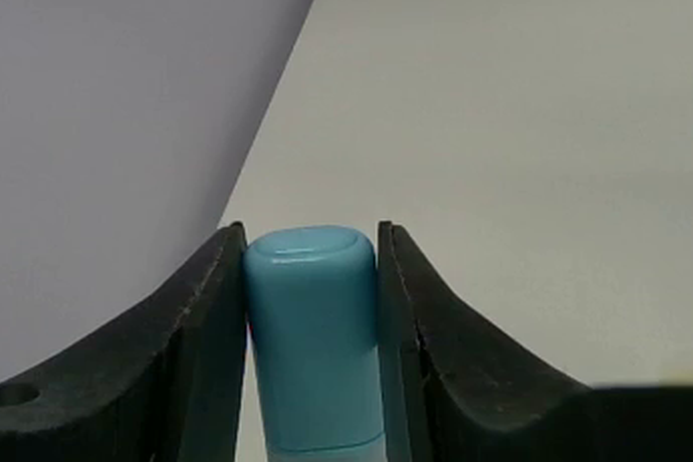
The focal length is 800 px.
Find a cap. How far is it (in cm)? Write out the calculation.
Position in the image: (312, 276)
Edge pixels: (308, 227), (319, 448)
Span in the image = √((319 - 308)² + (448 - 227)²) = 221 px
Real span ≈ 4.2 cm
Depth = focal length · real span / span in the image = 800 · 4.2 / 221 = 15.2 cm
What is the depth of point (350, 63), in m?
0.631
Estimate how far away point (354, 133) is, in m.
0.587
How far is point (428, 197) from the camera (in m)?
0.509
